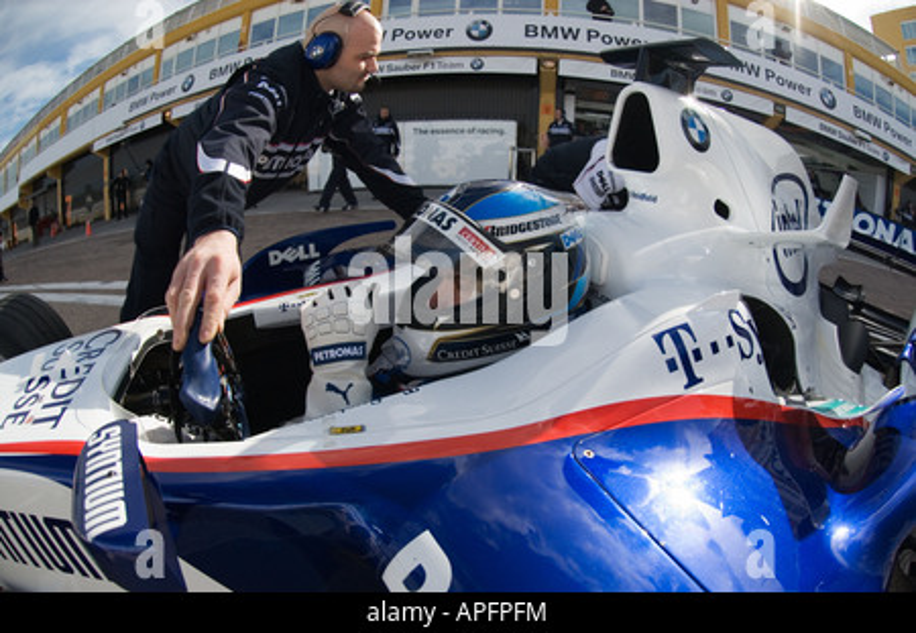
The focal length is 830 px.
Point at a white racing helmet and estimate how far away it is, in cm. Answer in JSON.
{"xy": [487, 275], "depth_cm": 114.4}
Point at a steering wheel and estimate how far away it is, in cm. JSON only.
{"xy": [208, 391], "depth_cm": 100.1}
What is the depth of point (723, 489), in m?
0.988
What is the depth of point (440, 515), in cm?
93.4
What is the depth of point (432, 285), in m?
1.156
